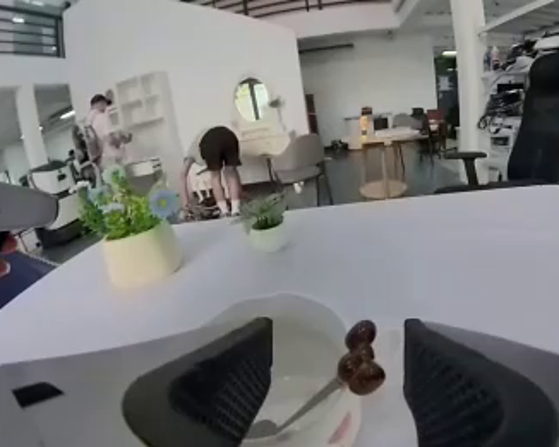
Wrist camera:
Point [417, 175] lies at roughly 3.60m from the camera.
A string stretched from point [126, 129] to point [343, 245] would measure 4.84m.
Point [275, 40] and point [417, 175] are 3.01m apart.
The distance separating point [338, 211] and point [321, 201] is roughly 2.73m.
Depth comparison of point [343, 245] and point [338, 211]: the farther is point [338, 211].
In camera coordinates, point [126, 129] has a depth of 4.07m.
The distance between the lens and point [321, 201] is 3.23m.
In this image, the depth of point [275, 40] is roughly 3.24m.
